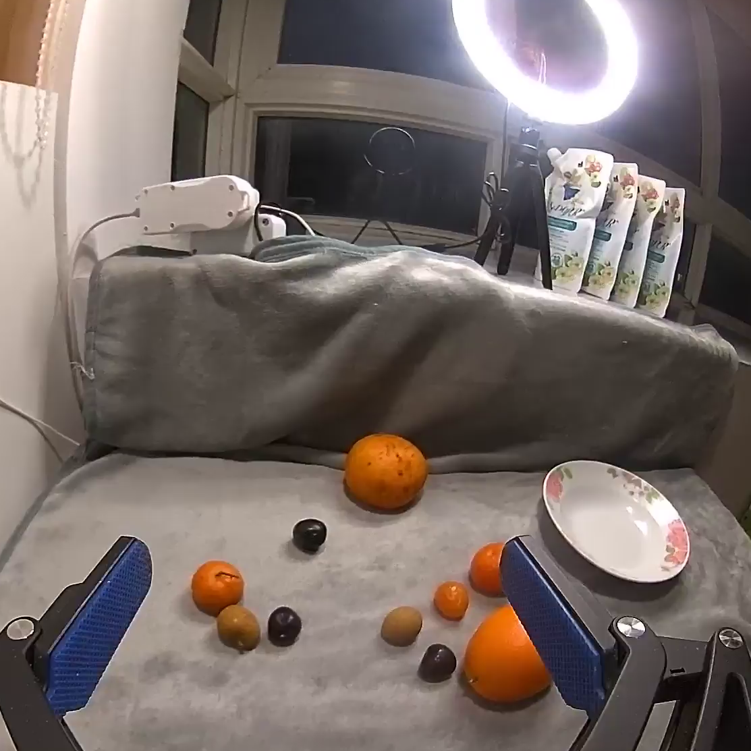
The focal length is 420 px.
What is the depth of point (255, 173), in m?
0.985
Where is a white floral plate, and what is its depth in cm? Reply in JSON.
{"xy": [614, 521], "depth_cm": 35.0}
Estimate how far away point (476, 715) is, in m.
0.197
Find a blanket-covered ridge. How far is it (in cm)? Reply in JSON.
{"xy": [402, 347], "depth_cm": 36.9}
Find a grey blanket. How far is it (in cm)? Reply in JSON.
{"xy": [307, 725], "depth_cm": 19.3}
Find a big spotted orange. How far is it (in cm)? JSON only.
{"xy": [385, 471], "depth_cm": 34.9}
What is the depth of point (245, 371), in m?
0.376
